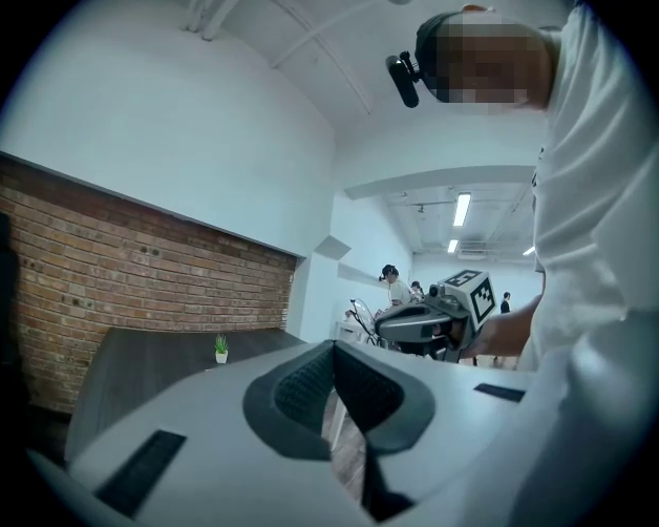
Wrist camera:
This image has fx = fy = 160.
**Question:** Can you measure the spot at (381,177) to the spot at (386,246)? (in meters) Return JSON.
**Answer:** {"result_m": 2.15}

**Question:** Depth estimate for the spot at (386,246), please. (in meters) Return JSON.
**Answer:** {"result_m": 3.23}

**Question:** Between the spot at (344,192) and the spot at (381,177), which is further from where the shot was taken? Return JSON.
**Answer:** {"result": "spot at (344,192)"}

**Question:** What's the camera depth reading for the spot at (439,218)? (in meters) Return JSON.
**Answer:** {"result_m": 3.43}

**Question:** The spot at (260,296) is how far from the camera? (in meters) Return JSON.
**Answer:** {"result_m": 1.21}

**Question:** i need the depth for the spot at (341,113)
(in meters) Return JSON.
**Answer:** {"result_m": 1.50}

